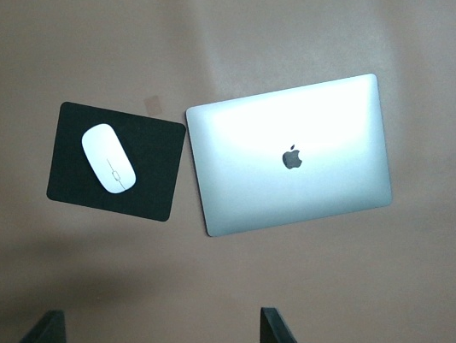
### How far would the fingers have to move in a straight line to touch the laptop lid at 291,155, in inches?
about 16.5 in

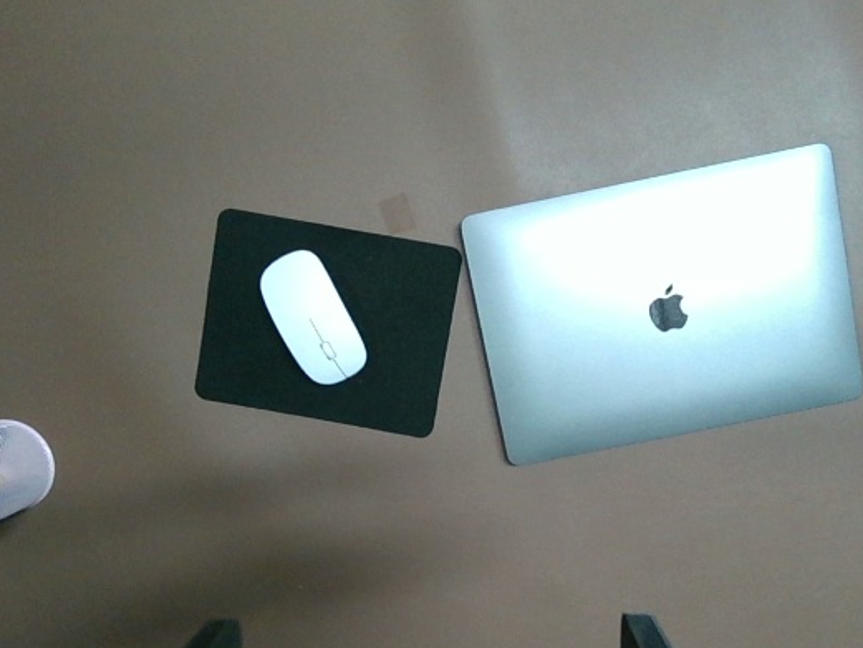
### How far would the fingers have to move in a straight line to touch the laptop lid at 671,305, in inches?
about 16.5 in

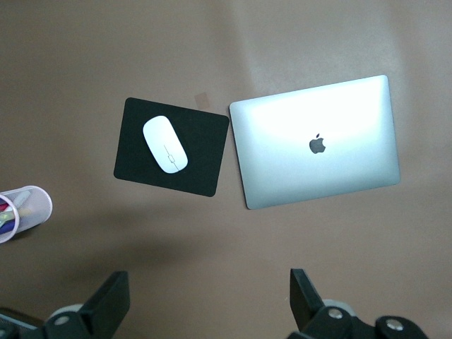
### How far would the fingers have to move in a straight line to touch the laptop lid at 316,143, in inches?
about 16.5 in

